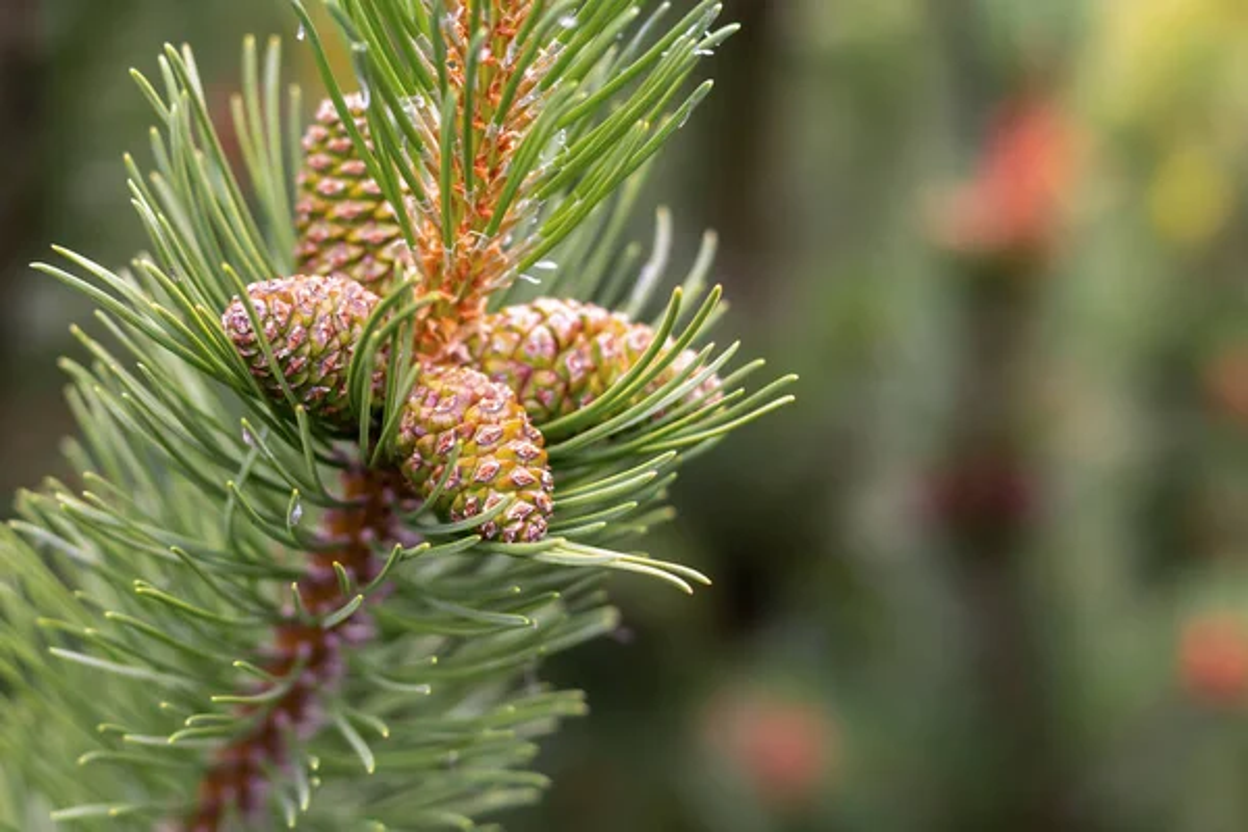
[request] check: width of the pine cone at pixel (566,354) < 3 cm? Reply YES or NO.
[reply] YES
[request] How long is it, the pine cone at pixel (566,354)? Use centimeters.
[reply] approx. 4.0 cm
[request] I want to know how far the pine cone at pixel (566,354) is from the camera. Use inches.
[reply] approx. 11.9 in
